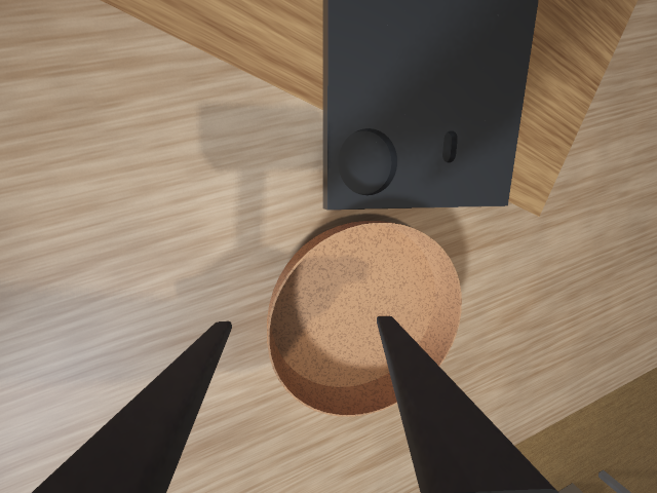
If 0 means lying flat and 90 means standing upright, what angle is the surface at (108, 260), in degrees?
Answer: about 0 degrees
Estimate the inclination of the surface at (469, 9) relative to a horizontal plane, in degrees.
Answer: about 0 degrees
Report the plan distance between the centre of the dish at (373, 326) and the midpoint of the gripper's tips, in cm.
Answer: about 7 centimetres
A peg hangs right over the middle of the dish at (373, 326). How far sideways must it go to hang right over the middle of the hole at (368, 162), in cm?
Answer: about 11 centimetres
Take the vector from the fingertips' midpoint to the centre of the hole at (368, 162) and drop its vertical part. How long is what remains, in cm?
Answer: about 9 centimetres
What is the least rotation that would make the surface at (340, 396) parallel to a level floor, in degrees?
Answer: about 81 degrees
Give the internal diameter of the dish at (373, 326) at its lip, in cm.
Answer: about 14 centimetres
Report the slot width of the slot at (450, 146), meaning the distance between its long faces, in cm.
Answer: about 1 centimetre
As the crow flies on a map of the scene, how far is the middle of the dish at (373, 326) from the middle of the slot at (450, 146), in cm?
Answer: about 14 centimetres
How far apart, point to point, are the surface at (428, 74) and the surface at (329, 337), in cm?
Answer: about 20 centimetres
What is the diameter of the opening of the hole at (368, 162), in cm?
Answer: about 4 centimetres
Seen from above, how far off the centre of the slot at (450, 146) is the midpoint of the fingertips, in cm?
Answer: about 15 centimetres
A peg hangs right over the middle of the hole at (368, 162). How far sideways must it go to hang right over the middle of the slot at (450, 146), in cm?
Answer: about 6 centimetres
